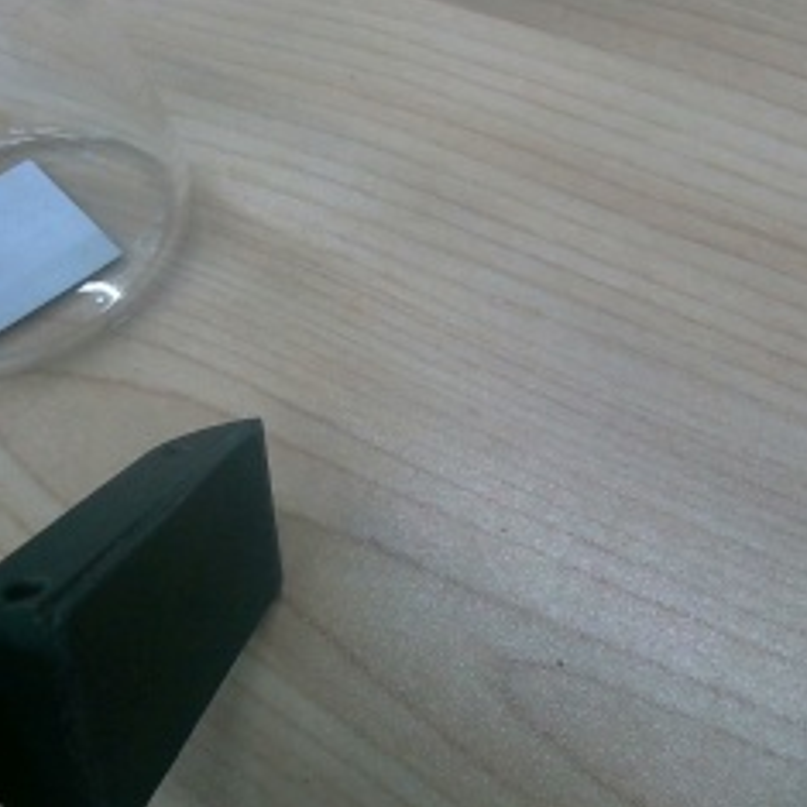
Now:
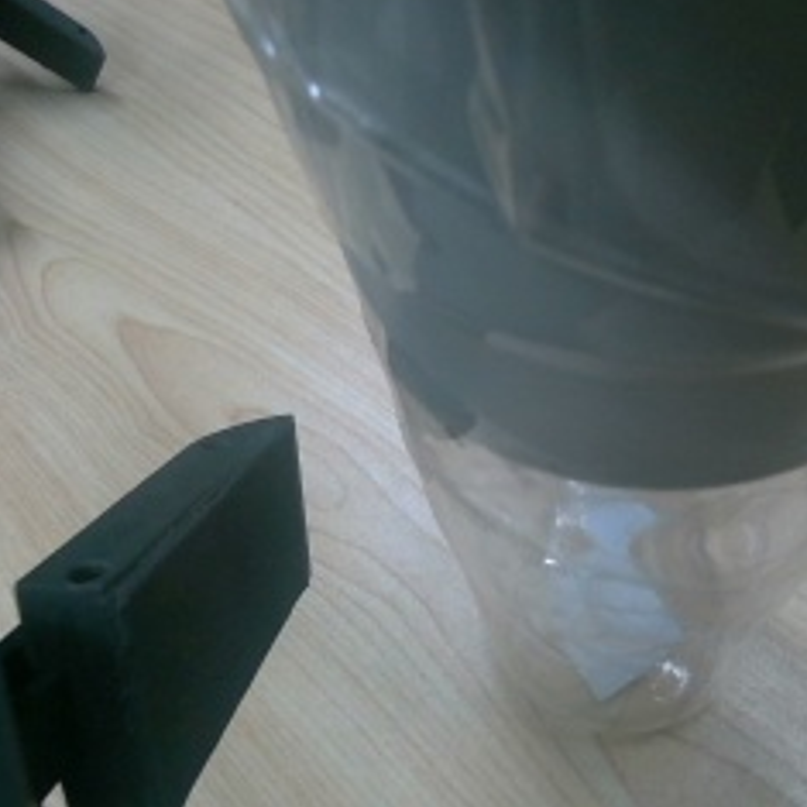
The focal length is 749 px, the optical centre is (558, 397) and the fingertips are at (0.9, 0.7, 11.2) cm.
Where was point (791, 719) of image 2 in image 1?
[255, 327]
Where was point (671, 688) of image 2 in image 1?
[92, 309]
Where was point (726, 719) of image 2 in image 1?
[162, 339]
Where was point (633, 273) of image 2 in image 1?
out of view
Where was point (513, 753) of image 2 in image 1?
out of view
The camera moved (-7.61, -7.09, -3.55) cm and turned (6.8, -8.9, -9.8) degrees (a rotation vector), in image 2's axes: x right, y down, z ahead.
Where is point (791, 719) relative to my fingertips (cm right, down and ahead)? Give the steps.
Same point in image 1: (255, 327)
Lens distortion: small
With the camera's turn undone = (255, 327) rotated by (-6.8, 8.9, 9.8) degrees = (392, 379)
Disparity in x = 392 - 791 = -399 px
Pixels from centre = 392 - 558 = -166 px
Depth = (focal length * move right - pixels from centre * move ahead) / disparity = (749 * (-7.61) - (-166) * (-3.55)) / (-399) = (-5699.89 - 589.3) / (-399) = -6289.19 / (-399) = 15.8 cm
Right of the camera = (x - centre x) * depth / focal length = (791 - 558) * 15.8 / 749 = 4.9 cm
Down from the camera = (y - centre y) * depth / focal length = (719 - 397) * 15.8 / 749 = 6.8 cm
From the fingertips = (right, down, depth) - fingertips = (4.9, 6.8, 15.8) - (0.9, 0.7, 11.2) = (4.0, 6.1, 4.6) cm
Between the fingers? no
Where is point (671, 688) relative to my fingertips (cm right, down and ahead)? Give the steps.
Same point in image 1: (92, 309)
Lens distortion: small
With the camera's turn undone = (92, 309) rotated by (-6.8, 8.9, 9.8) degrees = (256, 340)
Disparity in x = 256 - 671 = -415 px
Pixels from centre = 256 - 558 = -302 px
Depth = (focal length * move right - pixels from centre * move ahead) / disparity = (749 * (-7.61) - (-302) * (-3.55)) / (-415) = (-5699.89 - 1072.1) / (-415) = -6771.99 / (-415) = 16.3 cm
Right of the camera = (x - centre x) * depth / focal length = (671 - 558) * 16.3 / 749 = 2.5 cm
Down from the camera = (y - centre y) * depth / focal length = (688 - 397) * 16.3 / 749 = 6.3 cm
From the fingertips = (right, down, depth) - fingertips = (2.5, 6.3, 16.3) - (0.9, 0.7, 11.2) = (1.6, 5.6, 5.1) cm
Between the fingers? no
